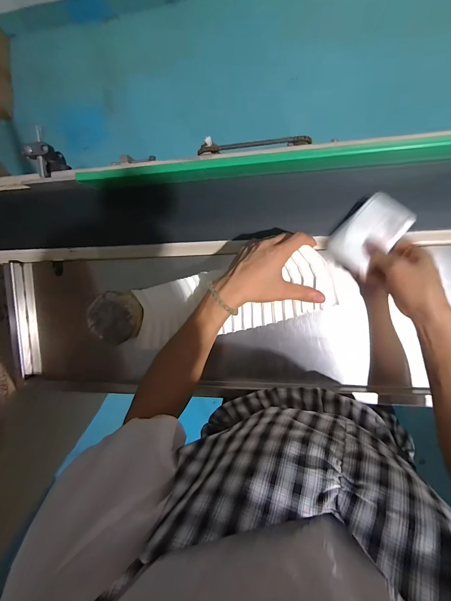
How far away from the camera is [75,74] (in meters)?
1.480

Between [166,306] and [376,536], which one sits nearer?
[376,536]

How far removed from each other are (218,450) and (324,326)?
0.273 metres

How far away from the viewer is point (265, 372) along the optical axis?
56.6 centimetres

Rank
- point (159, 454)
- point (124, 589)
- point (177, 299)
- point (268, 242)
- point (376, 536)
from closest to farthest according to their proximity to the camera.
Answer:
point (124, 589) < point (376, 536) < point (159, 454) < point (268, 242) < point (177, 299)

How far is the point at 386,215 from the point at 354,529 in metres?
0.372

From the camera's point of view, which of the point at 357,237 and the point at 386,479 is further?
the point at 357,237

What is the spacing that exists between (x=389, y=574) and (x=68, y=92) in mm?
2049

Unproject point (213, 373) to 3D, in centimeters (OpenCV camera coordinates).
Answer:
(-2.5, 15.1, 59.2)

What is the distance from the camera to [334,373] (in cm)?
47.5

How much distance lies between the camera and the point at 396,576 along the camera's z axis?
0.182 m

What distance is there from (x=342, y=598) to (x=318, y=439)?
115 millimetres

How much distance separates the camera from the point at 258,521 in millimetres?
213

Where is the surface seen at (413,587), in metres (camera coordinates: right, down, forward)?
(0.116, 0.178, 0.176)

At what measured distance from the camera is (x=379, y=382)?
0.560 m

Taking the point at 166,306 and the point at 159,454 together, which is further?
the point at 166,306

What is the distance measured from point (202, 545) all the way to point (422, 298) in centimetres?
33.9

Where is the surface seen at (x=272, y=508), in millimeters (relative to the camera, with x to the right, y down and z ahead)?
(36, 161, 221)

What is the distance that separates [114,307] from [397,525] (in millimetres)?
394

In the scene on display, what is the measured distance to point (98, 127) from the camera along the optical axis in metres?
1.501

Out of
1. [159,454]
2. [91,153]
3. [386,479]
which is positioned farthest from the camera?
[91,153]

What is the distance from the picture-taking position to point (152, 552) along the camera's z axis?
0.197m

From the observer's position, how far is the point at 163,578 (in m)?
0.184
